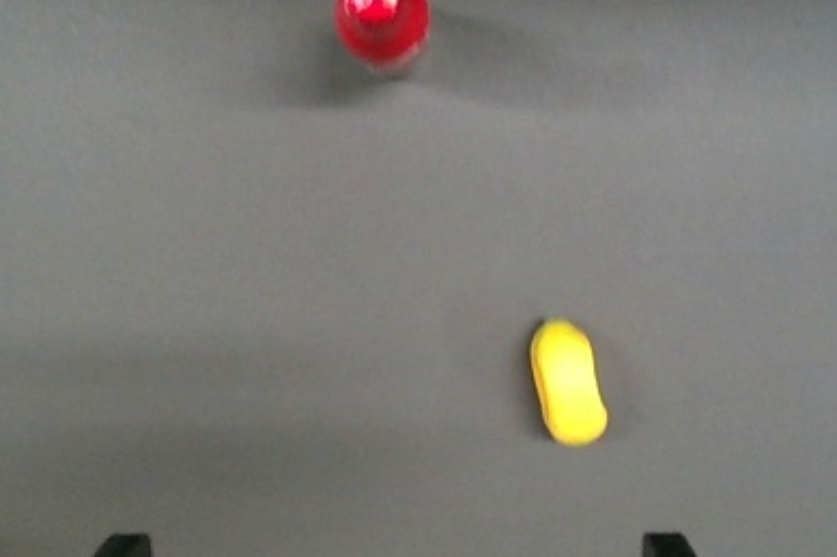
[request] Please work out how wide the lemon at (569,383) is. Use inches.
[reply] The lemon at (569,383) has a width of 1.7 in.
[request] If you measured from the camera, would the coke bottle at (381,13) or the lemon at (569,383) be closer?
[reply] Between the lemon at (569,383) and the coke bottle at (381,13), the nearer to the camera turns out to be the coke bottle.
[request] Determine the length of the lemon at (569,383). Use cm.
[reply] End to end, the lemon at (569,383) spans about 8.7 cm.
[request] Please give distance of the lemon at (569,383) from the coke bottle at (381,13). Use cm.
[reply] The 3D distance between the lemon at (569,383) and the coke bottle at (381,13) comes to 27.4 cm.
